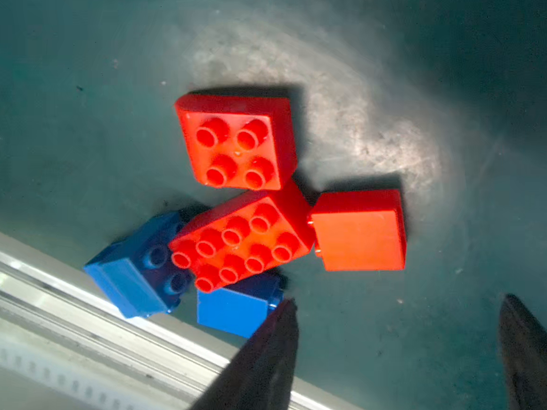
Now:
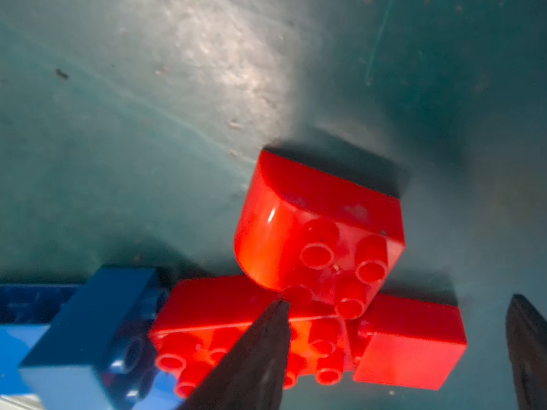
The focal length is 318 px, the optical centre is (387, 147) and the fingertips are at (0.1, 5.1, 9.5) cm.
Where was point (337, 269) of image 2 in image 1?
[241, 155]
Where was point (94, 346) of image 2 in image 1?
[131, 249]
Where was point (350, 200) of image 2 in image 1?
[235, 103]
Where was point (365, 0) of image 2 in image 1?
out of view
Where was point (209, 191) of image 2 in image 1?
[174, 139]
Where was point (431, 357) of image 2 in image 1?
[374, 232]
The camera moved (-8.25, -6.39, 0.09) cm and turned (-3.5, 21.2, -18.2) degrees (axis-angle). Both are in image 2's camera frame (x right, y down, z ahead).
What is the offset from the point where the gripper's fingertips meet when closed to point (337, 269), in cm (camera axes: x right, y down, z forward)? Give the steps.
In image 1: (241, 155)
Lens distortion: small
With the camera's turn undone = (241, 155) rotated by (3.5, -21.2, 18.2) degrees = (71, 52)
Shift in x = 71 − 337 = -266 px
Pixels from centre = 71 − 387 = -316 px
Depth = (focal length × move right − pixels from centre × move ahead) ÷ shift = (318 × (-8.25) − (-316) × 0.09) ÷ (-266) = (-2623.5 − (-28.44)) ÷ (-266) = -2595.06 ÷ (-266) = 9.8 cm
Right of the camera ≈ -1.5 cm
Down from the camera ≈ 3.5 cm
Offset = (right, down, depth) − fingertips = (-1.5, 3.5, 9.8) − (0.1, 5.1, 9.5) = (-1.6, -1.6, 0.3) cm
Between the fingers? maybe
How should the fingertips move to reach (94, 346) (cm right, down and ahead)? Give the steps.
In image 1: (131, 249)
Lens distortion: small
With the camera's turn undone = (131, 249) rotated by (3.5, -21.2, 18.2) degrees = (-191, 123)
Shift in x = -191 − 94 = -285 px
Pixels from centre = -191 − 387 = -578 px
Depth = (focal length × move right − pixels from centre × move ahead) ÷ shift = (318 × (-8.25) − (-578) × 0.09) ÷ (-285) = (-2623.5 − (-52.02)) ÷ (-285) = -2571.48 ÷ (-285) = 9.0 cm
Right of the camera ≈ -8.4 cm
Down from the camera ≈ 5.3 cm
Offset = (right, down, depth) − fingertips = (-8.4, 5.3, 9.0) − (0.1, 5.1, 9.5) = (-8.5, 0.2, -0.5) cm
Between the fingers? no
